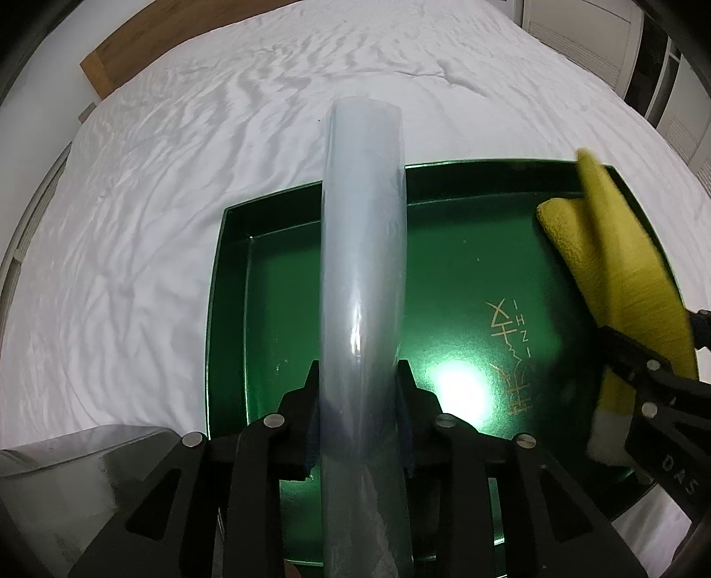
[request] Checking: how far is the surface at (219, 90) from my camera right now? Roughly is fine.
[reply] 29 centimetres.
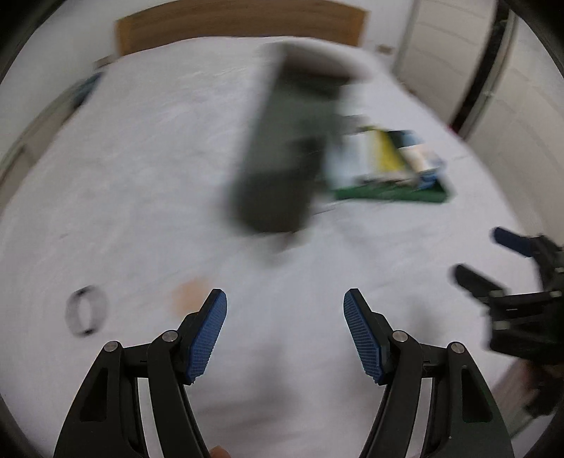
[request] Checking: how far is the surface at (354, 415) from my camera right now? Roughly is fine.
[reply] 16 centimetres.
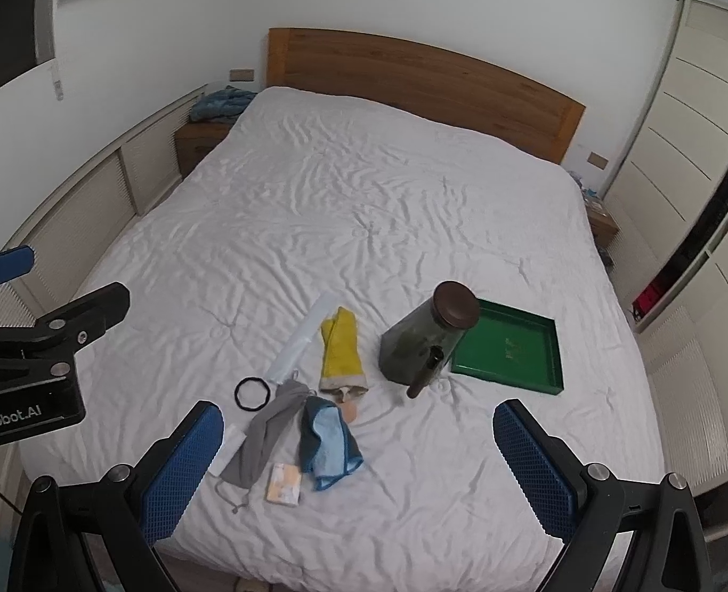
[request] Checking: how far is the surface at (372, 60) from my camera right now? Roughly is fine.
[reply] 132 centimetres.
